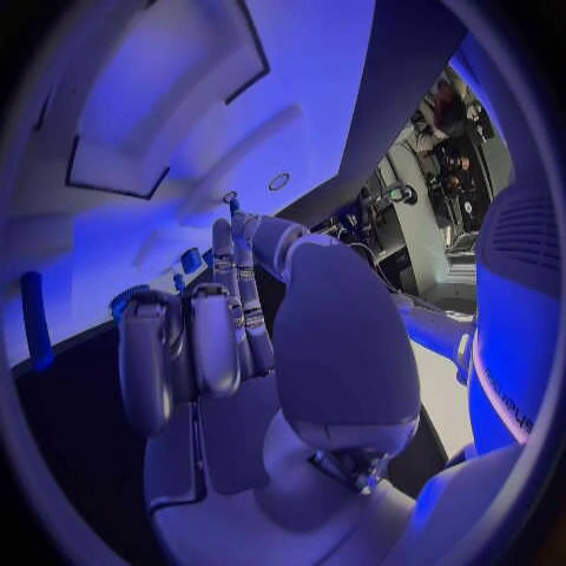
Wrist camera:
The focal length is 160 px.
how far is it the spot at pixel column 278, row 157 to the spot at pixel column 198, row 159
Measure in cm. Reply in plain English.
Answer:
Straight-line distance, the spot at pixel column 278, row 157 to the spot at pixel column 198, row 159: 6.5 centimetres.
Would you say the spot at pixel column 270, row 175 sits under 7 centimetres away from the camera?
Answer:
no
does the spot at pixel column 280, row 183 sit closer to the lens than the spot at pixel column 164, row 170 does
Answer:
no
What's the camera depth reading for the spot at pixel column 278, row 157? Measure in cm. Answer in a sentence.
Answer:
The camera sees the spot at pixel column 278, row 157 at a depth of 11.2 centimetres.
